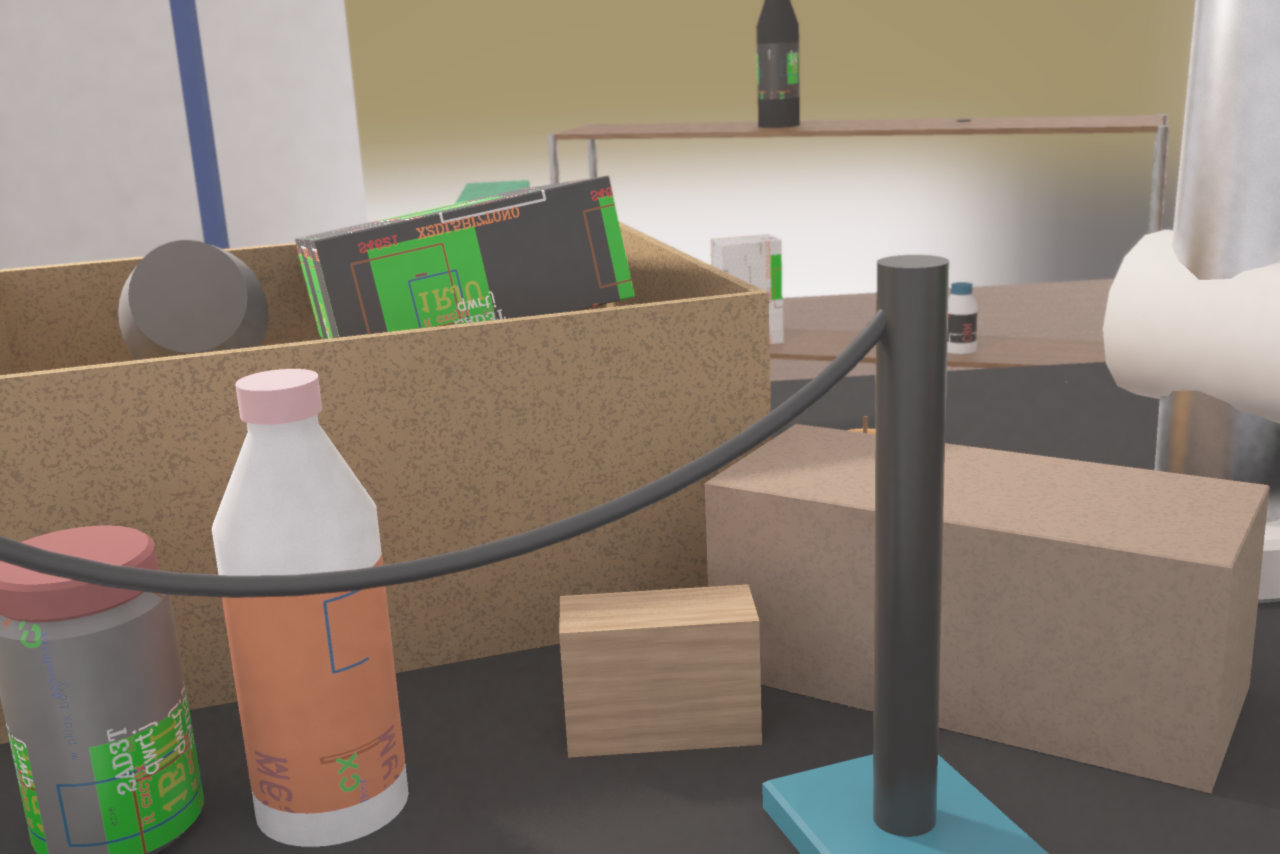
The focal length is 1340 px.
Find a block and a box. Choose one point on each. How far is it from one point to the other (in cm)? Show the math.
Block: pixel (660, 670), depth ~ 57.2 cm
Box: pixel (1034, 595), depth ~ 54.9 cm
Offset across the image ~ 15.6 cm
Depth offset = 57.2 - 54.9 = 2.3 cm
Distance = sqrt(offset across the image**2 + depth offset**2) = sqrt(15.6**2 + 2.3**2) = 15.8 cm
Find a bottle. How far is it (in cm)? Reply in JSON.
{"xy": [310, 643], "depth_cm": 50.3}
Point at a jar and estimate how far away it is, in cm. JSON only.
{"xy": [96, 703], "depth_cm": 49.5}
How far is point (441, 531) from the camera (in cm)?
65.1
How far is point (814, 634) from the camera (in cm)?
61.1
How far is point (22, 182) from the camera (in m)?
4.019
